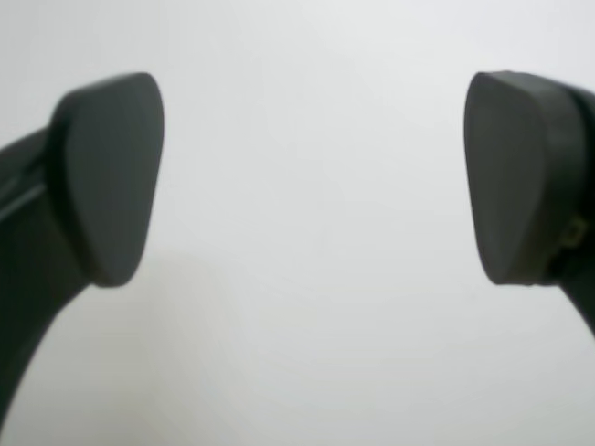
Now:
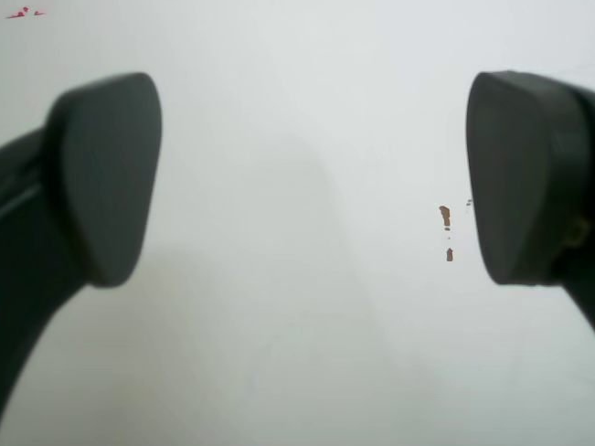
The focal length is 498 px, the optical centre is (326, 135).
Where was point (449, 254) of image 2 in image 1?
hidden
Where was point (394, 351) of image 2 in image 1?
[459, 193]
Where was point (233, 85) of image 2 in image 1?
out of view
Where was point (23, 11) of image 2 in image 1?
out of view
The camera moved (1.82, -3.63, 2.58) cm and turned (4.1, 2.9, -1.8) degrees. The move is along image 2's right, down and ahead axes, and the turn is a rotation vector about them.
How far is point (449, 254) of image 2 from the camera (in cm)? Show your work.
Match in image 1: hidden, so can't triangulate
Estimated depth ~ 18.5 cm
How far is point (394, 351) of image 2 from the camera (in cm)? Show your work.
Match in image 1: (459, 193)
Lens distortion: small
Without the rotation = (459, 193) rotated by (-4.1, -2.9, 1.8) degrees = (431, 232)
Parallax in y = 232 - 351 = -119 px
Pixels from centre = 232 - 135 = 97 px
Depth = (focal length * move down - pixels from centre * move ahead) / parallax = (498 * (-3.63) - 97 * 2.58) / (-119) = (-1807.74 - 250.26) / (-119) = -2058 / (-119) = 17.3 cm
